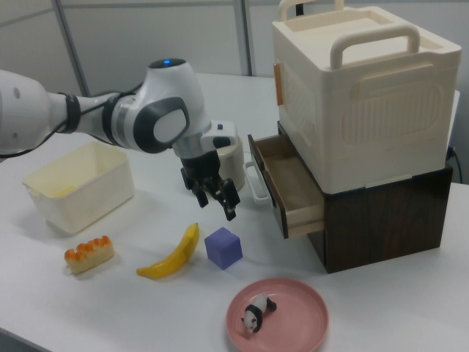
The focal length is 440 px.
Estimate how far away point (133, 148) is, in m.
0.76
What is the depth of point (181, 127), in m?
0.76
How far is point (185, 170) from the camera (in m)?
0.88
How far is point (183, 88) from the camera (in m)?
0.77
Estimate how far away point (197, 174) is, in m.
0.87
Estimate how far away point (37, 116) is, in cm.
57.5
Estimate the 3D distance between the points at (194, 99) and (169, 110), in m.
0.07
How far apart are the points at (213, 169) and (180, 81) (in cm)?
19.4
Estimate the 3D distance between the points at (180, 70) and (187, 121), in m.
0.09
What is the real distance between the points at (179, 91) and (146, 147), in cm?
11.3
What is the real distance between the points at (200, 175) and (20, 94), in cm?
38.7
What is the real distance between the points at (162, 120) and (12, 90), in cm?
23.8
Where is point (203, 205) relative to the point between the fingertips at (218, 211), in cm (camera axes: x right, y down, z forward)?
-3.4, -1.1, 2.6
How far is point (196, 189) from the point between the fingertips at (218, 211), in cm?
7.1
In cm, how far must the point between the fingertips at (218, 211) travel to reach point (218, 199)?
7.7
